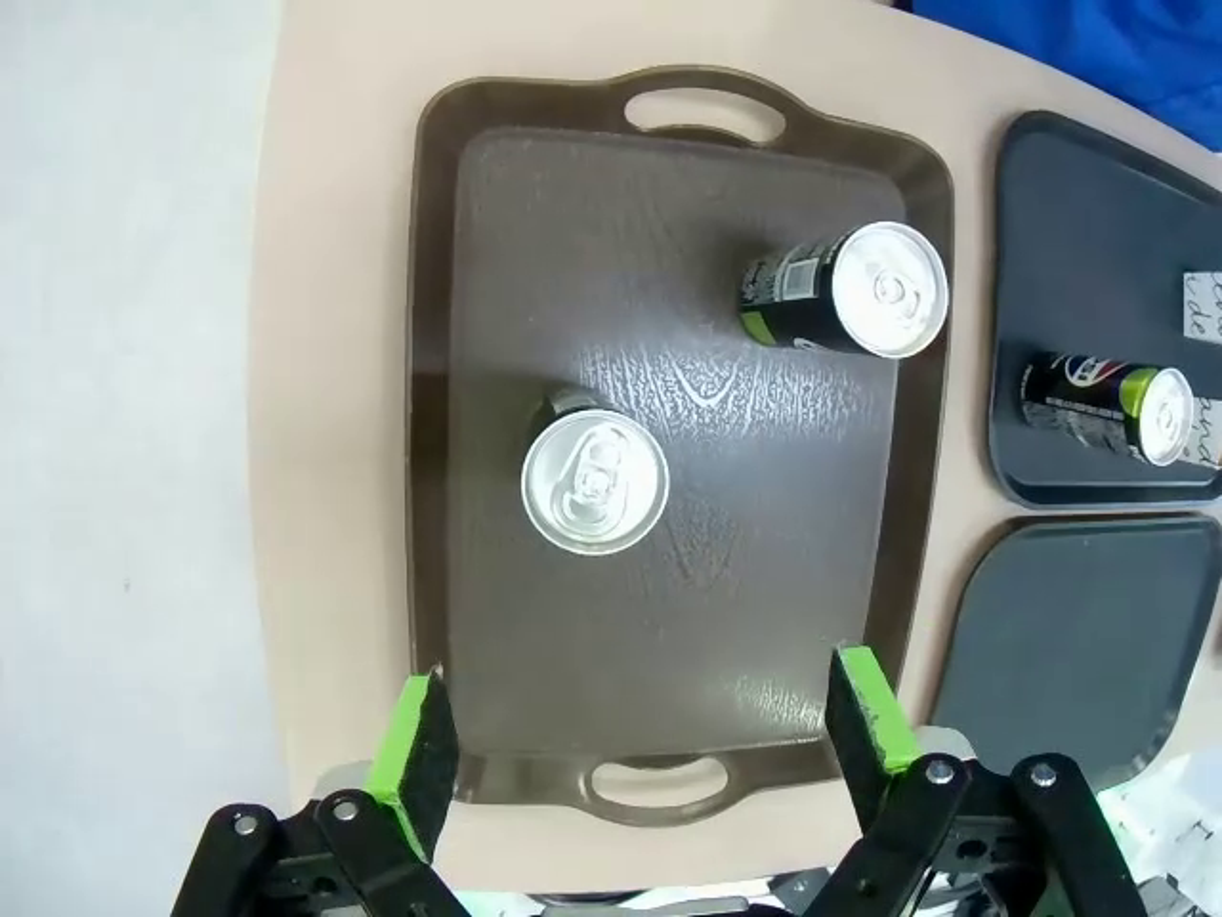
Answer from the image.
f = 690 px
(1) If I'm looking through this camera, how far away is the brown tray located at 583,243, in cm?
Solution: 33.7 centimeters
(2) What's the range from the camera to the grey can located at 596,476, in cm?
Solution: 24.2 centimeters
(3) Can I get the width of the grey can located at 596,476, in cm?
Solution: 5.2 centimeters
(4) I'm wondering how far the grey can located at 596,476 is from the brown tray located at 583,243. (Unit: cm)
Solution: 15.0 centimeters
